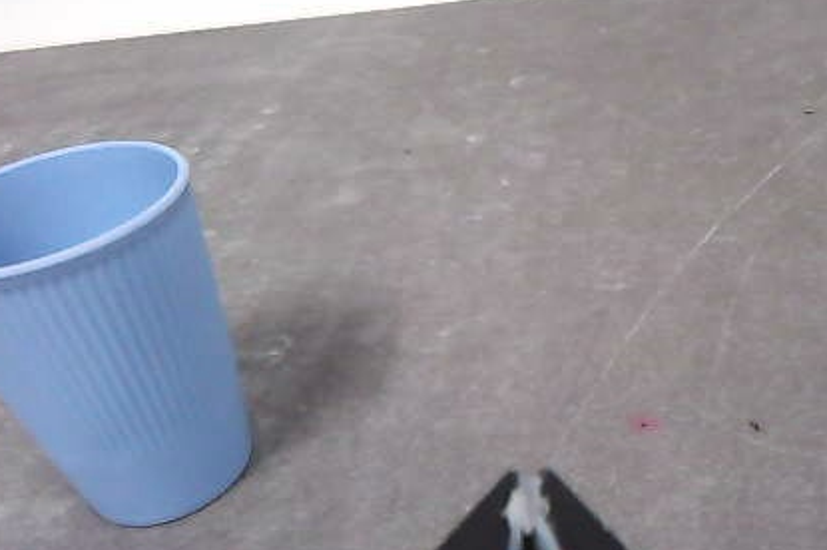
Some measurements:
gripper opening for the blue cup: 74 millimetres
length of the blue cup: 121 millimetres
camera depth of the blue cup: 233 millimetres
